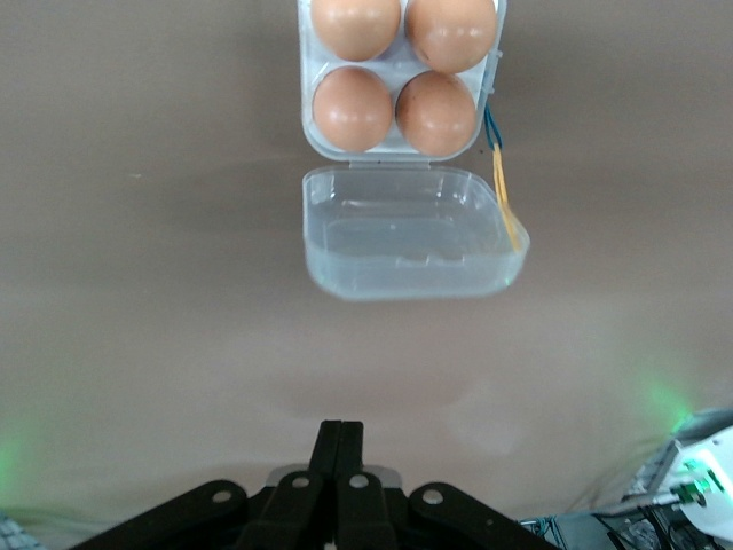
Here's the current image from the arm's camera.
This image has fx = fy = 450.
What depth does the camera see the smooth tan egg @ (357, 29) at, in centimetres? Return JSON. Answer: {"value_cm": 20.7}
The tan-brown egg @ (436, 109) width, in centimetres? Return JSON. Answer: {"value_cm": 4.4}
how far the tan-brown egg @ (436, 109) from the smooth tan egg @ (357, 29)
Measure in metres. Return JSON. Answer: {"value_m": 0.059}
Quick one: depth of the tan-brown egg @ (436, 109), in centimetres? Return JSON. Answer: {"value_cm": 24.0}
